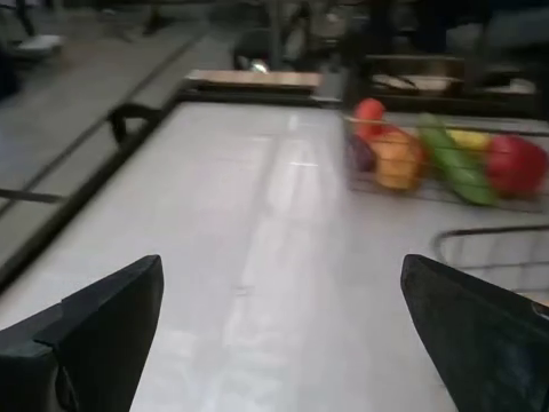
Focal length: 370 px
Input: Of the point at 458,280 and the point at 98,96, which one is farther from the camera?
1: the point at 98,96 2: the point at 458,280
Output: 1
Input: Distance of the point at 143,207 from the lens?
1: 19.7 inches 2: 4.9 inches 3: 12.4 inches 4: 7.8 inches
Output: 1
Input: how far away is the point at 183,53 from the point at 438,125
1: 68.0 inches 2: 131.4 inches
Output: 2
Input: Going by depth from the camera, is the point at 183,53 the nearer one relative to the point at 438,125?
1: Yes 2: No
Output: 2
